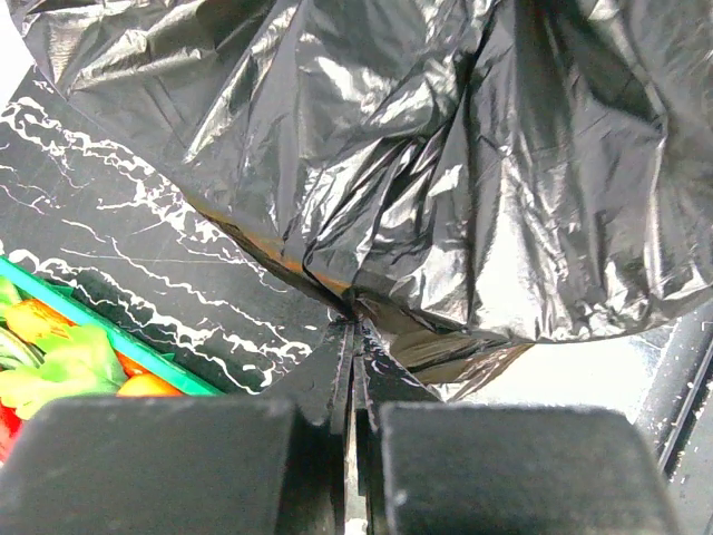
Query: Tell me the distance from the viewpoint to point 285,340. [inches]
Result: 16.0 inches
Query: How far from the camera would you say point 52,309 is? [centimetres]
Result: 37.9 centimetres
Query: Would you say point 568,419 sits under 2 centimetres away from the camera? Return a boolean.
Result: false
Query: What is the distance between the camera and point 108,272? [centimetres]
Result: 43.1 centimetres
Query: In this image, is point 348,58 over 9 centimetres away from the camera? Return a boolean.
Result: true
